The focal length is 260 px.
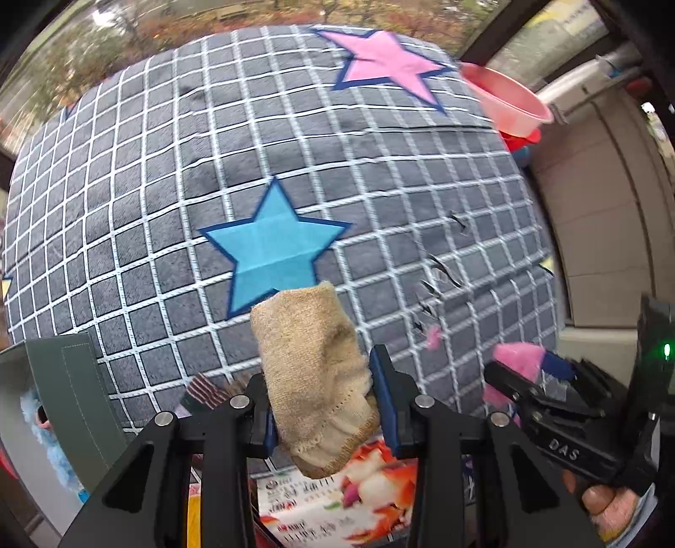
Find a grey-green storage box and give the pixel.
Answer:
(72, 401)

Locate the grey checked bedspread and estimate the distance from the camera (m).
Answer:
(211, 148), 0.232 m

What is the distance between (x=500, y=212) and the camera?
0.293 m

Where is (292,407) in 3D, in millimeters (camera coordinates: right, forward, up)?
(-12, 73, -37)

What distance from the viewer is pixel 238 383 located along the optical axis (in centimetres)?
22.7

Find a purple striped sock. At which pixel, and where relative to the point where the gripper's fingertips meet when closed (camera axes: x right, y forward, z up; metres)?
(207, 390), offset (-0.122, 0.089, -0.067)

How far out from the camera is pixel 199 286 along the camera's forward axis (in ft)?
0.742

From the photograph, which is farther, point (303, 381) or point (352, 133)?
point (352, 133)

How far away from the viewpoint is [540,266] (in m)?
0.305

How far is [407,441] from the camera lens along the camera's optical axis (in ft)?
0.208

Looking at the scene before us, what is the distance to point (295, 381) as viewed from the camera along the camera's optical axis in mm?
75

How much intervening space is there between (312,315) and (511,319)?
1.063 ft

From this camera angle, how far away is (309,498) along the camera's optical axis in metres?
0.172

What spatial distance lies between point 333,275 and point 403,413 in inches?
7.28

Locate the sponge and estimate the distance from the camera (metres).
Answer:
(517, 358), 0.186 metres

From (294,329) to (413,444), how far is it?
0.053 m

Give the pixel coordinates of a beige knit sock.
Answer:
(314,371)

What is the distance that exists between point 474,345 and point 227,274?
0.289m

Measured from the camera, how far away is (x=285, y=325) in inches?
3.29

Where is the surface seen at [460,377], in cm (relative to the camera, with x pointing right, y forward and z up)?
(15.5, 27.1, -10.8)

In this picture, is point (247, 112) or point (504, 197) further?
point (504, 197)
